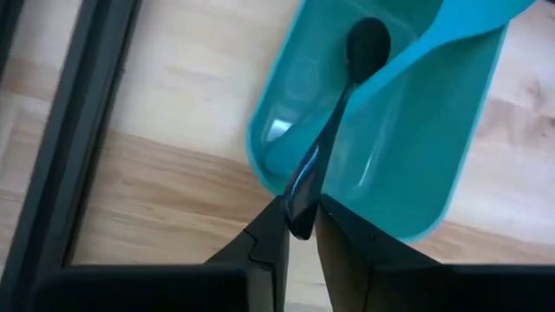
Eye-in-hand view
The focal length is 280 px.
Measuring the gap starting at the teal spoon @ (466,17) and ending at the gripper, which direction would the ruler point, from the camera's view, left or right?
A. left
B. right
A.
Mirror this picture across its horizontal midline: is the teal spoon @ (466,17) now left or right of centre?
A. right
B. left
A.
